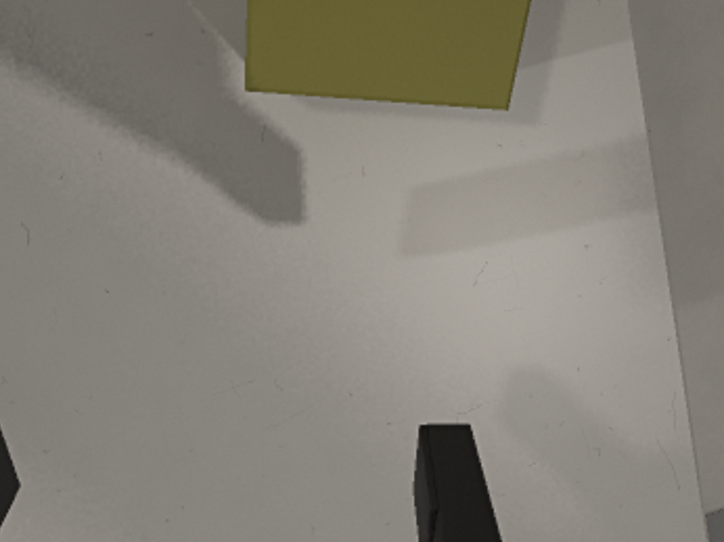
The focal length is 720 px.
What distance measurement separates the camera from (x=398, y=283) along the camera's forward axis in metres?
0.225

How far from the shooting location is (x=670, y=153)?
38.70 inches

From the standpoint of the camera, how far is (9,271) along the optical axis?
206 millimetres

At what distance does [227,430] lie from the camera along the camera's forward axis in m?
0.241

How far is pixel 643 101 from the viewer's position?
0.211 m

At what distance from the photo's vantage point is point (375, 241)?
0.218 meters

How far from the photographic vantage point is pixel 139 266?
211 millimetres

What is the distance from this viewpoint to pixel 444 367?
9.50 inches

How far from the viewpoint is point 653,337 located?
24.7cm
